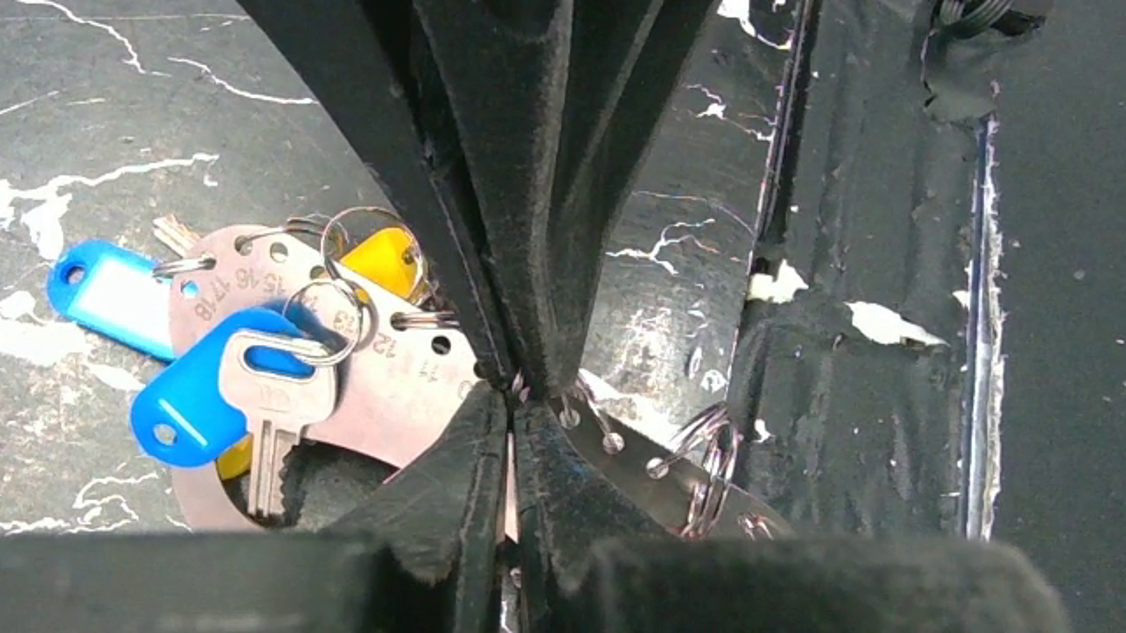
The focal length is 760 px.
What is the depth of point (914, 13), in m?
0.27
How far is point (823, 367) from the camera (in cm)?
21.9
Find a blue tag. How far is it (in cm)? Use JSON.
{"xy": [104, 290], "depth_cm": 19.5}
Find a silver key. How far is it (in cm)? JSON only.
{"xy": [285, 404], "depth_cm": 15.9}
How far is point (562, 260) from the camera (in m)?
0.12
